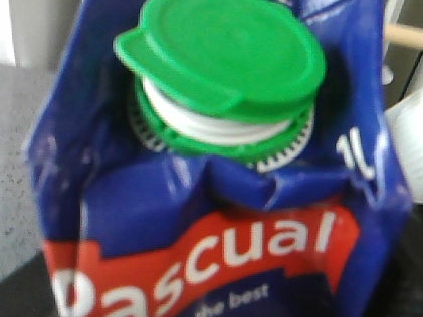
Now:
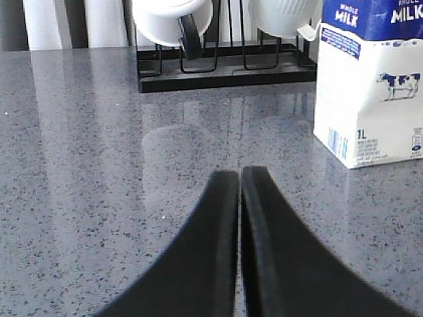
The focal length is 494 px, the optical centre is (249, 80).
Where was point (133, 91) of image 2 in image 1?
hidden
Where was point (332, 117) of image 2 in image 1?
out of view
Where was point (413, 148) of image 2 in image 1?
out of view
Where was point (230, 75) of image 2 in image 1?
hidden
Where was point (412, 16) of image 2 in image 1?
out of view
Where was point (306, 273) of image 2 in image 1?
on the gripper
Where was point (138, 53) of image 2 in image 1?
hidden
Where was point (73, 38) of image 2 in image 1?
hidden
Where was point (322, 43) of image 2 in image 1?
out of view
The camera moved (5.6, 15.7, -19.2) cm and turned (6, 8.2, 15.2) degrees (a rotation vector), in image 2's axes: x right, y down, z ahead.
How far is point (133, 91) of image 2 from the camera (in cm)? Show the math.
Same point in image 1: hidden, so can't triangulate
Depth by eye ≈ 56.5 cm
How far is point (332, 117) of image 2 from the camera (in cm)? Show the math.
Same point in image 1: out of view, so can't triangulate
Depth by eye ≈ 41.4 cm
